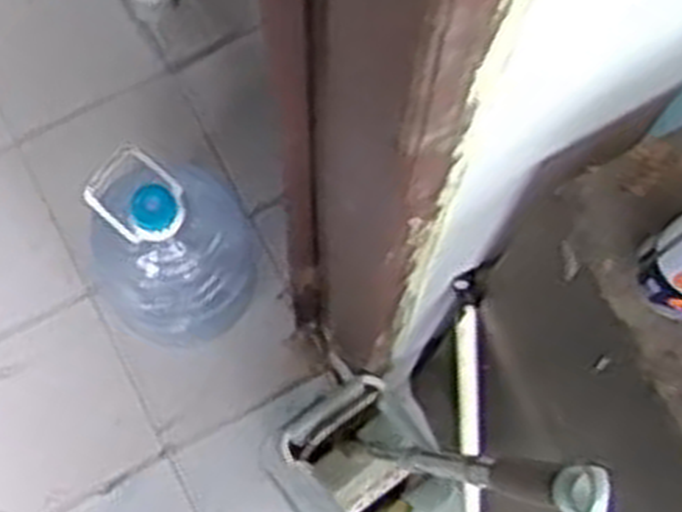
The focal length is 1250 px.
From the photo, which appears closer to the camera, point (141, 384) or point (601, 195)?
point (601, 195)

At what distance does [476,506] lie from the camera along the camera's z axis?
5.697 feet

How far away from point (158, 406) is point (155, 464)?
93 millimetres

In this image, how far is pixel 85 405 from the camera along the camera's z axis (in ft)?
6.76

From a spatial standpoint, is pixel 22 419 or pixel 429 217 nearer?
pixel 429 217

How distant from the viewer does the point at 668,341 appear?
0.99m

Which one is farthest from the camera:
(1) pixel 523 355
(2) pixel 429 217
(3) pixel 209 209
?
(3) pixel 209 209

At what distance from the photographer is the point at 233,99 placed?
2.12 meters

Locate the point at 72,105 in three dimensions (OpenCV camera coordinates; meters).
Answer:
(-0.470, -0.264, 2.169)

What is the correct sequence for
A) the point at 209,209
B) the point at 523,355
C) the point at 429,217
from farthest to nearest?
the point at 209,209 > the point at 523,355 > the point at 429,217

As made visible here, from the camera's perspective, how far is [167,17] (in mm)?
2162

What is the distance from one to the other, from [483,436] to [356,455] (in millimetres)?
317

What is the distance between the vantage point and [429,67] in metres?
0.64

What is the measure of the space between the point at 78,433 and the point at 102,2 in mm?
748

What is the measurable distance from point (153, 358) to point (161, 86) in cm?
47.3

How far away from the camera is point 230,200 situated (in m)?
1.98

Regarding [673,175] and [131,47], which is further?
[131,47]

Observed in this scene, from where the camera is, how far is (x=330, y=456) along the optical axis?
5.899ft

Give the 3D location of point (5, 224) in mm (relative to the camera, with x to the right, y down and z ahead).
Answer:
(-576, -55, 2132)

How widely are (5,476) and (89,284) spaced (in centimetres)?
34.0

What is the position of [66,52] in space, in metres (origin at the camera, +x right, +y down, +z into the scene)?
(-0.483, -0.358, 2.176)

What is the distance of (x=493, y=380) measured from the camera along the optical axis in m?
1.48

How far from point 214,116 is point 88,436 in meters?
0.57
